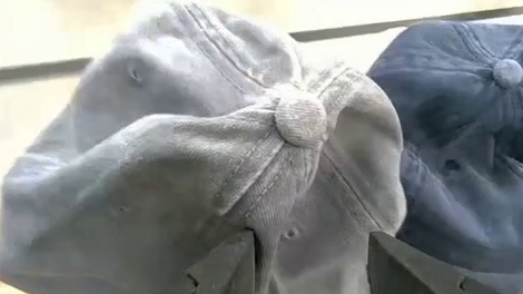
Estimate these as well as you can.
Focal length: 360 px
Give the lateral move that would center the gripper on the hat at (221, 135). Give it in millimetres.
29 mm left.
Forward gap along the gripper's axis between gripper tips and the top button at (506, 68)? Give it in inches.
Approx. 4.4 in.
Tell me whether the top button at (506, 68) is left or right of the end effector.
Right.
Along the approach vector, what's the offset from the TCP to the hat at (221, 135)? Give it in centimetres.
Approx. 1.0 cm.
